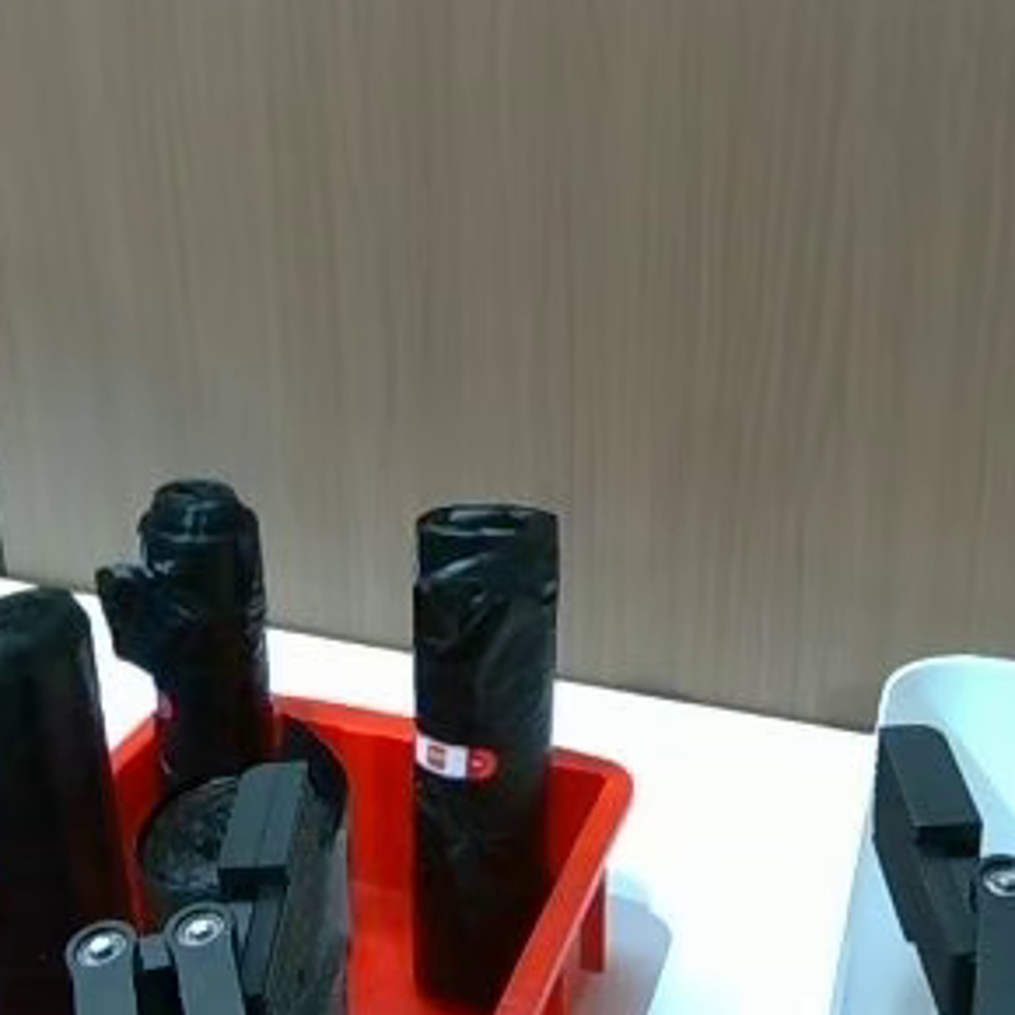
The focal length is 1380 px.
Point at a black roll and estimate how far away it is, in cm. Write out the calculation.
Position in the image: (488, 561)
Endpoints: (486, 505), (486, 1009)
Span in pixels = 1009 − 505 = 504 px
Real span ≈ 16.6 cm
Depth = focal length × real span / span in pixels = 1380 × 16.6 / 504 = 45.5 cm
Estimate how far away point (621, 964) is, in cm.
48.1
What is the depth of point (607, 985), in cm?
47.1
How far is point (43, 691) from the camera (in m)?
0.36
